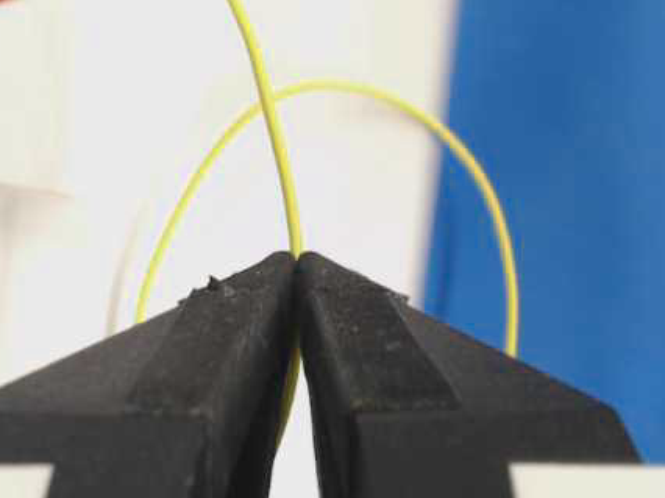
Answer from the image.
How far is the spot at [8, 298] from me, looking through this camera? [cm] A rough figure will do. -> 25 centimeters, roughly.
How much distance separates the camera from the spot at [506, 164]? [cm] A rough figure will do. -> Around 28 centimeters.
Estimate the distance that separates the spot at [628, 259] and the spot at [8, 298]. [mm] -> The distance is about 170 millimeters.
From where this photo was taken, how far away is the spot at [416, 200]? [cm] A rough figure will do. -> Its depth is about 27 centimeters.
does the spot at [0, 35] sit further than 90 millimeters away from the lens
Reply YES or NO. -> YES
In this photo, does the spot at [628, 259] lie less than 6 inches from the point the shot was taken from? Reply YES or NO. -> NO
